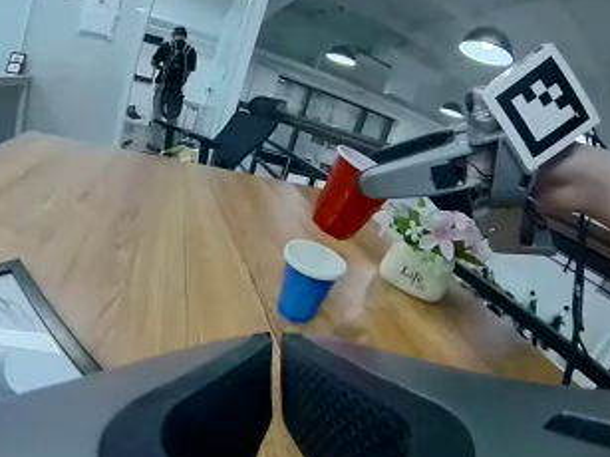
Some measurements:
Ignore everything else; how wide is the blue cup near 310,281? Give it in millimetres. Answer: 61 mm.
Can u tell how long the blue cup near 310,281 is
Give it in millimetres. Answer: 98 mm.
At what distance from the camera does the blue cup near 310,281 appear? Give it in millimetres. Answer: 322 mm.
